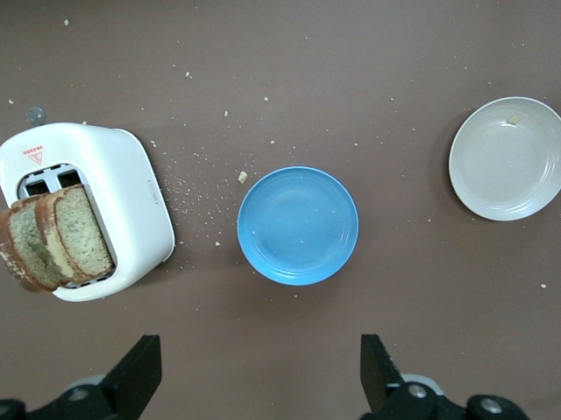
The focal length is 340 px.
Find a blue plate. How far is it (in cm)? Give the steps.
Position in the image: (296, 218)
Edges: (237, 225), (358, 225)
Size in pixels = 358 - 237 = 121 px
Real size ~ 19.7 cm
Depth = focal length * real size / size in pixels = 340 * 19.7 / 121 = 55.4 cm
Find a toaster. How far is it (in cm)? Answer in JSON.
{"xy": [49, 157], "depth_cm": 39.8}
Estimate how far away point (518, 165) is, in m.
0.56
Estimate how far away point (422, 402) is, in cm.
9.8
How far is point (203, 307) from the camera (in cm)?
59.9
